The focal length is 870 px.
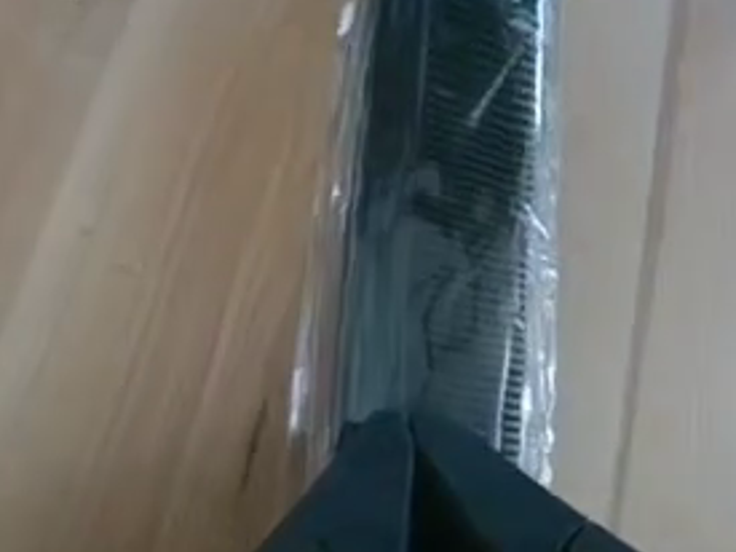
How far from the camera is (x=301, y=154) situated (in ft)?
0.39

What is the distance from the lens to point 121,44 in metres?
0.11

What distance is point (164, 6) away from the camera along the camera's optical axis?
4.59 inches

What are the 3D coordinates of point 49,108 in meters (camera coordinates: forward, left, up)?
(0.107, 0.040, 0.021)

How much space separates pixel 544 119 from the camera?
13.4 centimetres

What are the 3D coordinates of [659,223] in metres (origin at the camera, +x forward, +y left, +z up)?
(0.139, -0.046, 0.008)

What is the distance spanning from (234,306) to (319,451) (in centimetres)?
2.1

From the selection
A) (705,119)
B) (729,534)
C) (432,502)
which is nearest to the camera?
(432,502)

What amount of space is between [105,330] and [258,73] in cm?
4.2

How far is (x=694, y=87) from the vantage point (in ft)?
0.49

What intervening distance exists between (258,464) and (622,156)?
77 mm

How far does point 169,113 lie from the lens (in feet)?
0.37

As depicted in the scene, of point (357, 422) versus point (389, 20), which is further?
point (389, 20)

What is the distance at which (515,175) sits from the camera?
0.13 m

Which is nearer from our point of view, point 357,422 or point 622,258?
point 357,422

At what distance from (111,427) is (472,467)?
0.138 feet

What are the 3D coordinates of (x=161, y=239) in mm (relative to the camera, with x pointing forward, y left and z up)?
(108, 26, 4)

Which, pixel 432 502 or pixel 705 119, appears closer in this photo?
pixel 432 502

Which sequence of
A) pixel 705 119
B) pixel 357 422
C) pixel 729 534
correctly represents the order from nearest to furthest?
pixel 357 422 → pixel 729 534 → pixel 705 119

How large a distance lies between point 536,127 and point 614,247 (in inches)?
0.87

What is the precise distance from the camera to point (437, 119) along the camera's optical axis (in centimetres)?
12.7

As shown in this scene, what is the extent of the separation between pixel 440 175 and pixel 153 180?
0.132 feet

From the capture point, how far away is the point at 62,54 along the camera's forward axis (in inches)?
4.30
